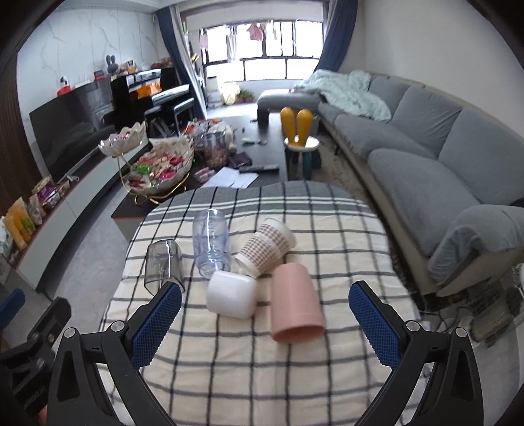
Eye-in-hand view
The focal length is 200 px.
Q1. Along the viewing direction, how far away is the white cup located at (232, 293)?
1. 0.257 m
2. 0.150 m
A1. 1.

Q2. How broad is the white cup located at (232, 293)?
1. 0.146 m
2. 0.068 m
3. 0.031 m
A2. 2.

